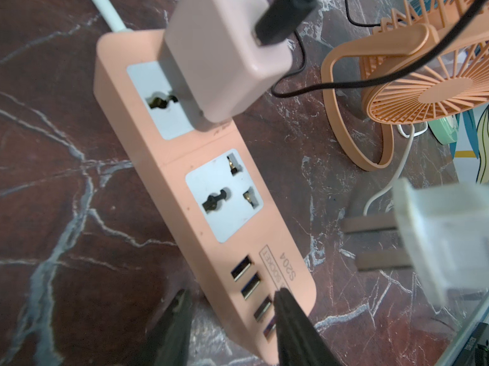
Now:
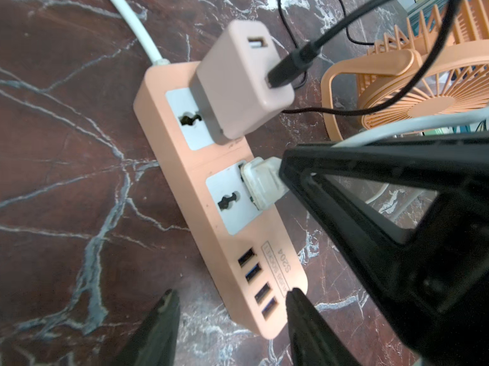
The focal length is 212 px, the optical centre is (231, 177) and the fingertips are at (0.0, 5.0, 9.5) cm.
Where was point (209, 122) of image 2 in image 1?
[186, 104]
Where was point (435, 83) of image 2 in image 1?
[452, 62]
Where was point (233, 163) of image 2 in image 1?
[220, 154]
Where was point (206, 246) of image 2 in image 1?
[191, 259]
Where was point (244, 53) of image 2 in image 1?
out of view
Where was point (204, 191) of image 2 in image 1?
[184, 190]
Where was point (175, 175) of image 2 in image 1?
[148, 175]
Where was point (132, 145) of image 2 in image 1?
[96, 143]
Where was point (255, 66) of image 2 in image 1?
[237, 16]
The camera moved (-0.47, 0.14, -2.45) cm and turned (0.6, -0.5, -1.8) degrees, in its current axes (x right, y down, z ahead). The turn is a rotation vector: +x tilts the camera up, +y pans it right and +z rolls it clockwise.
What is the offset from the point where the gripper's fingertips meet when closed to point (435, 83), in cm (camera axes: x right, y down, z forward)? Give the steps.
In image 1: (452, 62)
Lens distortion: small
With the camera's turn undone = (452, 62) rotated by (-0.6, 0.5, 1.8) degrees = (458, 71)
Shift in x = 458 - 435 = 23 px
Pixels from centre = 458 - 231 = 227 px
Depth = (focal length × move right - pixels from centre × move ahead) / shift = (212 × (-0.47) - 227 × (-2.45)) / 23 = (-99.64 - (-556.15)) / 23 = 456.51 / 23 = 19.8 cm
Right of the camera ≈ 19.1 cm
Down from the camera ≈ -8.3 cm
Offset = (right, down, depth) - fingertips = (19.1, -8.3, 19.8) - (0.0, 5.0, 9.5) = (19.1, -13.3, 10.3) cm
Is that point where the fingertips would close? no
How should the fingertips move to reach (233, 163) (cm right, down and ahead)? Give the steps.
In image 1: (220, 154)
Lens distortion: small, but non-square pixels can throw off triangulation
Estimated depth ≈ 13.0 cm
Right of the camera = (x - centre x) × depth / focal length = (233 - 231) × 13.0 / 212 = 0.1 cm
Down from the camera = (y - centre y) × depth / focal length = (163 - 177) × 13.0 / 212 = -0.9 cm
Offset = (right, down, depth) - fingertips = (0.1, -0.9, 13.0) - (0.0, 5.0, 9.5) = (0.1, -5.9, 3.5) cm
Is that point where the fingertips would close? no
